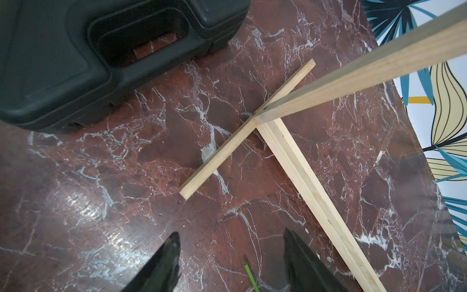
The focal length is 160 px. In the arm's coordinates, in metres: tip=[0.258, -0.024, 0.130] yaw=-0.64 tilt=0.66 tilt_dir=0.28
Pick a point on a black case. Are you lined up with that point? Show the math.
Black case: at (62, 85)
Spot straight below the gripper: (194, 195)
Error right in the image ≈ -0.102 m
Error up in the image ≈ 0.091 m
Image right, in the arm's axes = (cos(yaw), sin(yaw)) = (cos(-0.64), sin(-0.64)) = (0.802, -0.597)
Image up, in the arm's axes = (-sin(yaw), cos(yaw)) = (0.597, 0.802)
Move = error right * image right + error up * image up = -0.102 * (0.802, -0.597) + 0.091 * (0.597, 0.802) = (-0.027, 0.134) m
New position = tip + move = (0.258, -0.024) + (-0.027, 0.134) = (0.231, 0.110) m
Length of the move = sqrt((-0.027)^2 + 0.134^2) = 0.137 m
Lined up (within 0.02 m)? 0.137 >= 0.02, so no
